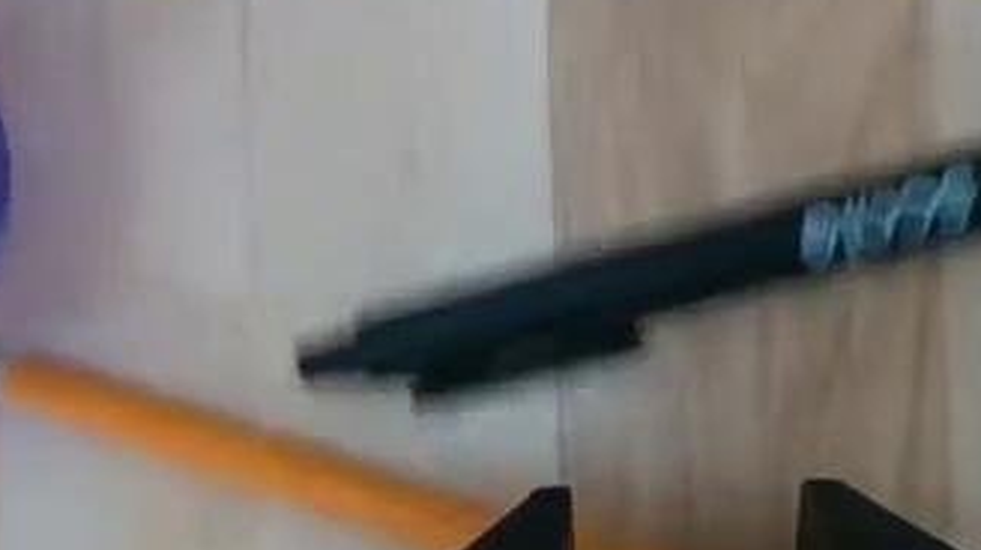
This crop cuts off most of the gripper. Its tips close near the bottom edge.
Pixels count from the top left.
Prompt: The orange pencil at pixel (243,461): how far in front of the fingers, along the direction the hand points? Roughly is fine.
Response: 2 cm

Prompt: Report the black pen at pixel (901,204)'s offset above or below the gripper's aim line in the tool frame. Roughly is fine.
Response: 4 cm up

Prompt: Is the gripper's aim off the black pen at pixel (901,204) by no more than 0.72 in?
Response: no

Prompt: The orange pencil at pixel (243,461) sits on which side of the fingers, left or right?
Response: left

